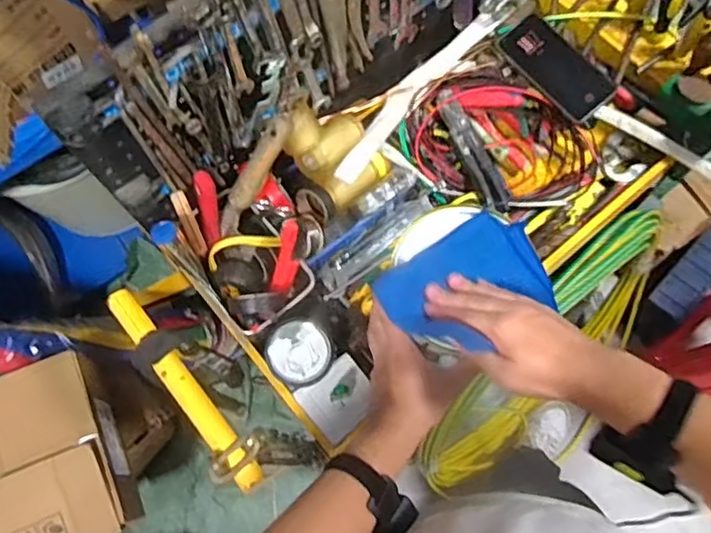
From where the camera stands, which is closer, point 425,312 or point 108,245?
point 425,312

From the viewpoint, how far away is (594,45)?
2.977 ft

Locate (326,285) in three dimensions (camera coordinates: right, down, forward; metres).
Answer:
(-0.038, 0.025, 0.802)

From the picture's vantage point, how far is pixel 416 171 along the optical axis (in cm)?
82.0

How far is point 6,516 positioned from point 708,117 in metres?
1.14

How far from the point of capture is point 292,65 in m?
0.64

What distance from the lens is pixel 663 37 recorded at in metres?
0.88

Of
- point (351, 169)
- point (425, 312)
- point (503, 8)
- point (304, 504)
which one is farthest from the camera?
point (503, 8)

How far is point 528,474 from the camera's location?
51.13 inches

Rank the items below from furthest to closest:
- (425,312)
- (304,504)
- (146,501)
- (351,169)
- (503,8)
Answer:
(146,501)
(503,8)
(351,169)
(425,312)
(304,504)

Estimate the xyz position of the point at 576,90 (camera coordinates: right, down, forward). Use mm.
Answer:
(299, -238, 825)

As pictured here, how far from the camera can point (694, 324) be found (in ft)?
4.57

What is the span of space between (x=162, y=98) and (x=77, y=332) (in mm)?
738

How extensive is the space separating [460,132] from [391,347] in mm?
362

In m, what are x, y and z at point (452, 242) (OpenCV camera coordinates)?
(0.096, -0.023, 0.602)

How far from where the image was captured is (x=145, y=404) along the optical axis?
117.4cm

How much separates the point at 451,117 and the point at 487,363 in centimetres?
42.7

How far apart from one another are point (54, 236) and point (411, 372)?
1.09 meters

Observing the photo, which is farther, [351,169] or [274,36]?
[351,169]

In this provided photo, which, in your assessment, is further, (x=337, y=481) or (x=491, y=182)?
(x=491, y=182)

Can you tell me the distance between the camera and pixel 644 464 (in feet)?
1.61

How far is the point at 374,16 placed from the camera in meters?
0.68

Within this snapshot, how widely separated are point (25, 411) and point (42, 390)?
42 millimetres
